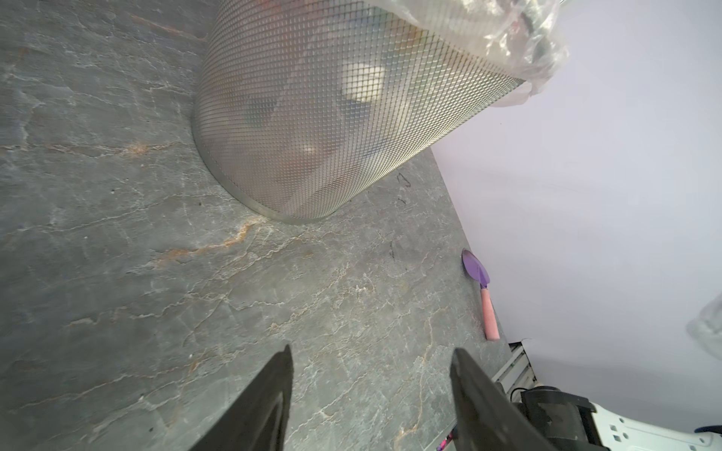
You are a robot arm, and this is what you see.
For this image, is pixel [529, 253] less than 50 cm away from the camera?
no
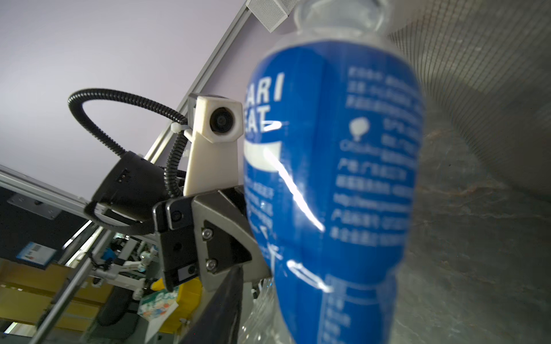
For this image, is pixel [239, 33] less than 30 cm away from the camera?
no
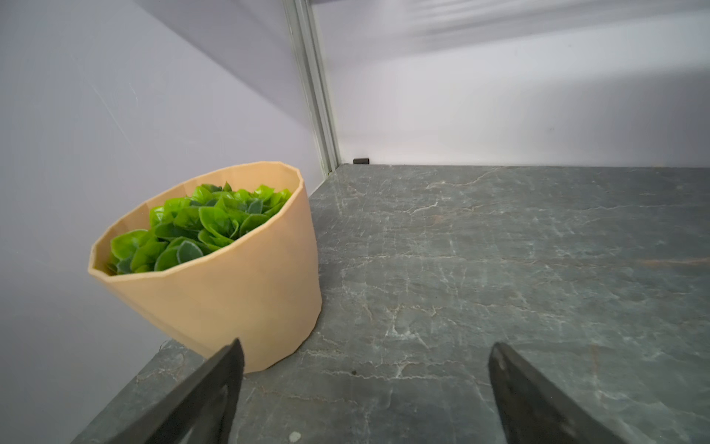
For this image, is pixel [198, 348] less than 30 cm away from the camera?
yes
